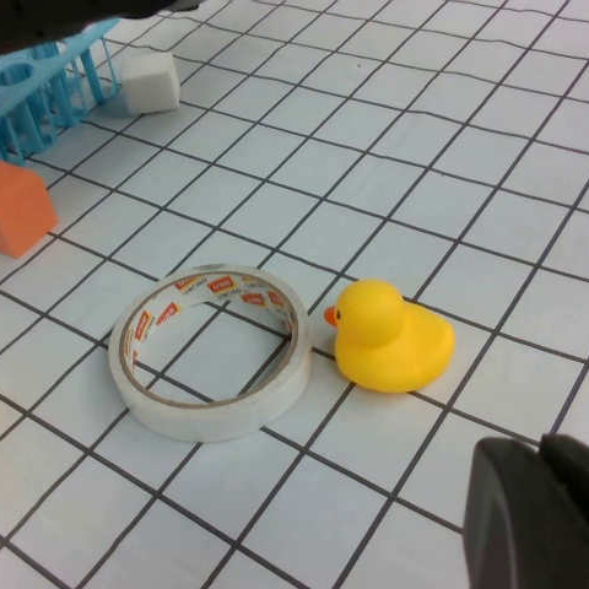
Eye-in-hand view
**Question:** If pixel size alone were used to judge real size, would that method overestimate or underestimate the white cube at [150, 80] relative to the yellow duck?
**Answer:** Underestimate.

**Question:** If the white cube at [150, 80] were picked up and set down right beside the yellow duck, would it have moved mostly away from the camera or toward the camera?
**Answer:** Toward the camera.

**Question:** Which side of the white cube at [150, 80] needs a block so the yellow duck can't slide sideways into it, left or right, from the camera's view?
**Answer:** Right.

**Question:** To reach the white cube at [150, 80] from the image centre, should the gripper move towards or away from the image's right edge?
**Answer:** Away from.

